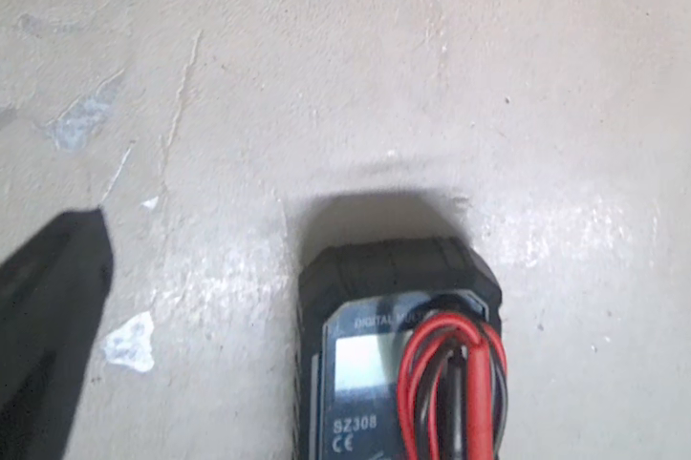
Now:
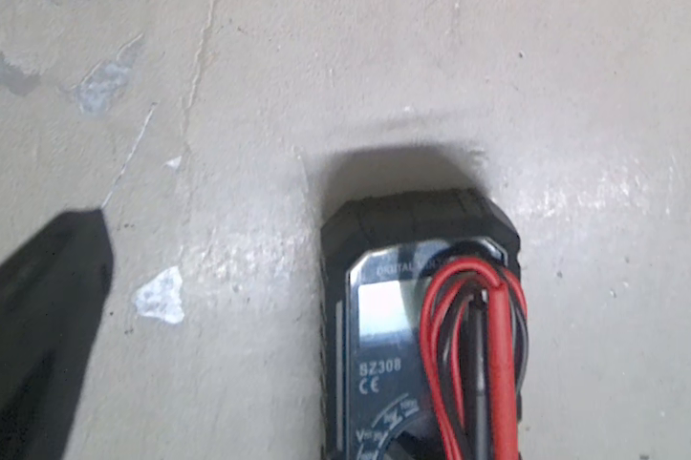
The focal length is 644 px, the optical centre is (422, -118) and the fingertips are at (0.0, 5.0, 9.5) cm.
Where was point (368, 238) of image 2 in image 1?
[347, 287]
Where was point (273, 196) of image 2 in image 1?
[251, 240]
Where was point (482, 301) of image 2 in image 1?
[461, 357]
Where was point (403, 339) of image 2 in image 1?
[379, 395]
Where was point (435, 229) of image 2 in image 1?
[415, 280]
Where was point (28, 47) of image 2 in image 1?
[5, 79]
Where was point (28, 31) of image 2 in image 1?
[6, 63]
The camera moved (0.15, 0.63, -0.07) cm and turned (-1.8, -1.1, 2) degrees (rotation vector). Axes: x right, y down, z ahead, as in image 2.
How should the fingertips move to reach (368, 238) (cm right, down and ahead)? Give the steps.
In image 1: (347, 287)
Lens distortion: small, but non-square pixels can throw off triangulation
Depth ~ 20.1 cm
Right of the camera ~ -1.7 cm
Down from the camera ~ 10.4 cm
Offset = (right, down, depth) - fingertips = (-1.7, 10.4, 20.1) - (0.0, 5.0, 9.5) = (-1.7, 5.4, 10.6) cm
Would closing now pinch that exact spot? no
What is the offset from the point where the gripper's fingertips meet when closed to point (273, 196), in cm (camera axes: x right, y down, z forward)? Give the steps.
In image 1: (251, 240)
Lens distortion: small, but non-square pixels can throw off triangulation
Depth ~ 21.9 cm
Right of the camera ~ -5.0 cm
Down from the camera ~ 10.0 cm
Offset = (right, down, depth) - fingertips = (-5.0, 10.0, 21.9) - (0.0, 5.0, 9.5) = (-5.0, 5.0, 12.4) cm
Would closing now pinch that exact spot? no
